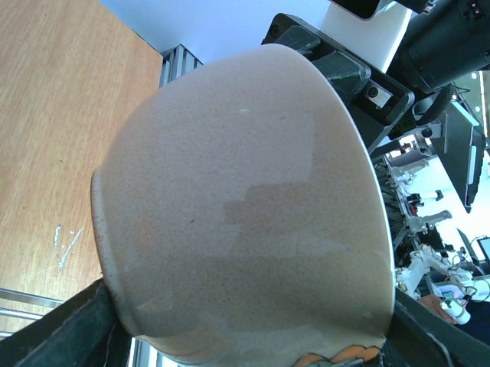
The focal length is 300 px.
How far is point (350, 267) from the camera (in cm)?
6.4
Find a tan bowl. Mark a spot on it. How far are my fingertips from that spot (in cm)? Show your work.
Where the fingertips would meet: at (244, 287), depth ≈ 9.5 cm
Tan bowl: at (242, 236), depth ≈ 6.5 cm
Forward = object depth - fingertip depth = 6.5 - 9.5 = -3.0 cm
Right of the fingertips ≈ -0.1 cm
Down from the fingertips ≈ -2.2 cm
Total distance = sqrt(forward^2 + right^2 + down^2) = sqrt((-3.0)^2 + (-0.1)^2 + (-2.2)^2) = 3.7 cm
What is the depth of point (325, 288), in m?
0.064
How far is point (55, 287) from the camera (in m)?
0.265
